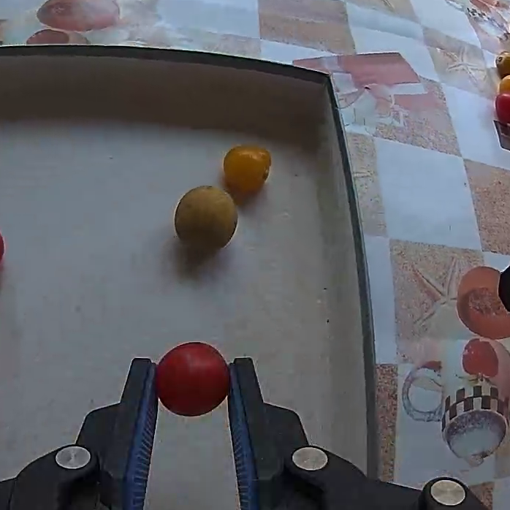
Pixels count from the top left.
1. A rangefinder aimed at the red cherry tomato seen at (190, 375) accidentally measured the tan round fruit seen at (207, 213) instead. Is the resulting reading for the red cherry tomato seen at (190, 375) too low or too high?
too high
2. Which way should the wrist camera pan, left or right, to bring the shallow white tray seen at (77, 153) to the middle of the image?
left
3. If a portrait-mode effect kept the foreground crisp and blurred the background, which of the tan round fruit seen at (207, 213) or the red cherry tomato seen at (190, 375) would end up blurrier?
the tan round fruit
